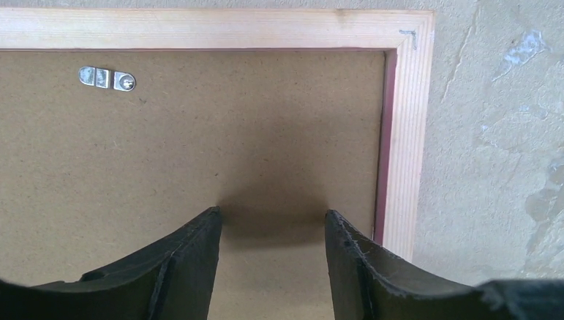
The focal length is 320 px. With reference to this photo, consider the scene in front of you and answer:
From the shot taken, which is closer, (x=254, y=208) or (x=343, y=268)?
(x=343, y=268)

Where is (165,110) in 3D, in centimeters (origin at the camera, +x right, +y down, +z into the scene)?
(-5.3, -2.2, 14.4)

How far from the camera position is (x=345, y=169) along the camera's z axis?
0.152 m

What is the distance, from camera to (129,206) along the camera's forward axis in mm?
155

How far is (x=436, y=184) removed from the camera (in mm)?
160

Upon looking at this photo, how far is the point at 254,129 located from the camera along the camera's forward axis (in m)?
0.146

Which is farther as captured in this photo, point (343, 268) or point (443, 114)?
point (443, 114)

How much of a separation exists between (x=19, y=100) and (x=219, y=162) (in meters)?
0.094

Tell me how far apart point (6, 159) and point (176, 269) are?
0.413ft

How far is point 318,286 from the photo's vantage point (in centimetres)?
16.8

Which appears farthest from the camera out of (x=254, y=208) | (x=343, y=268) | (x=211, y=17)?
(x=254, y=208)

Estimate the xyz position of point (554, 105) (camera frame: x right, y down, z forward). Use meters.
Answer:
(0.135, -0.027, 0.150)

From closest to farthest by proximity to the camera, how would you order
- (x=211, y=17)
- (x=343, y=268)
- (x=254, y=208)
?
(x=343, y=268) < (x=211, y=17) < (x=254, y=208)

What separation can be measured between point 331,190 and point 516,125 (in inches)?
3.89

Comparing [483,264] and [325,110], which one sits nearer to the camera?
[325,110]

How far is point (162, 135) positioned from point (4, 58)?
0.245ft

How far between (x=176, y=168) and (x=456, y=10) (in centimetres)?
14.8

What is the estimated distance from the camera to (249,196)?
0.506ft

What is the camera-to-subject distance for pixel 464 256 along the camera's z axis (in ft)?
0.558

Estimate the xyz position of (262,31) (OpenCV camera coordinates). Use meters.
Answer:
(-0.008, -0.054, 0.133)

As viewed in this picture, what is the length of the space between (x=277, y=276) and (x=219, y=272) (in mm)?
30

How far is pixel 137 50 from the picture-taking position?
5.42 inches

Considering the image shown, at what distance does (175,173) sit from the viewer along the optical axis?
0.496 feet
